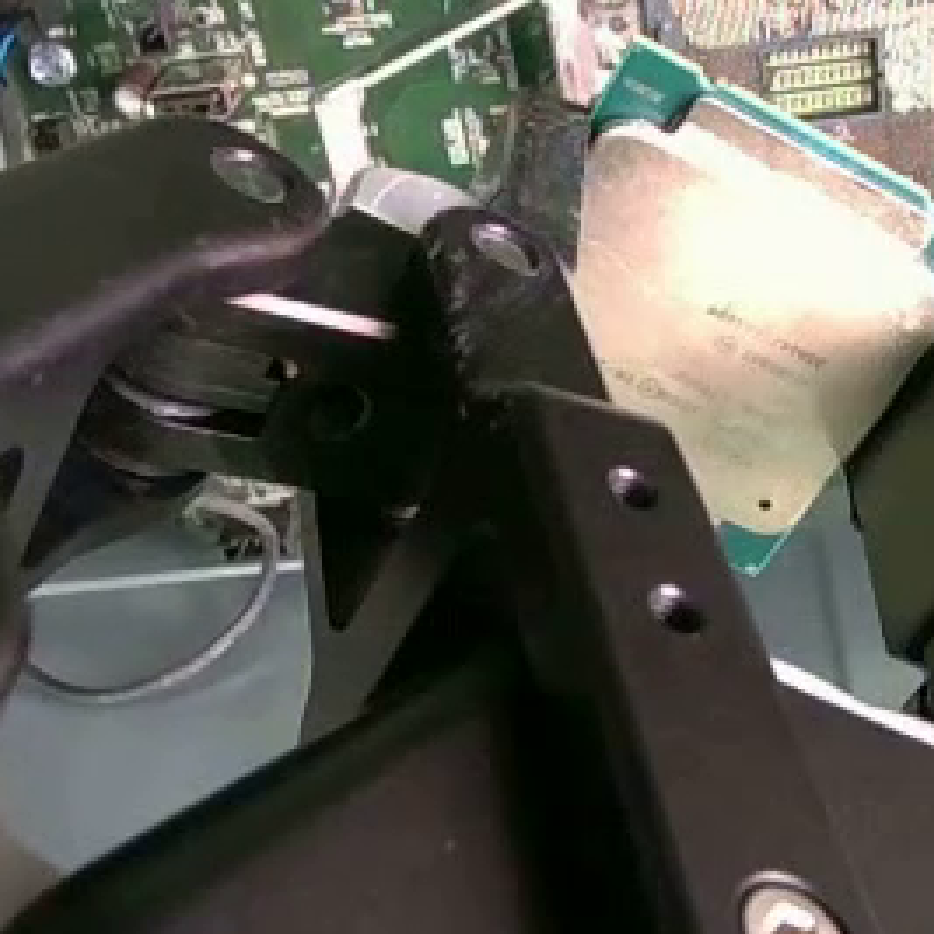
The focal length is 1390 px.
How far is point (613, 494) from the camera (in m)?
0.090
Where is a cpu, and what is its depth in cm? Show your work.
Location: (771, 267)
Endpoints: (586, 175), (883, 409)
Apparent size = √((883 − 586)² + (409 − 175)²) = 378 px
True size ≈ 4.1 cm
Distance from the camera = focal length × true size ÷ apparent size = 1390 × 4.1 ÷ 378 = 15.1 cm
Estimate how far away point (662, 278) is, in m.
0.143
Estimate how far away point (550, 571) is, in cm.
8.2
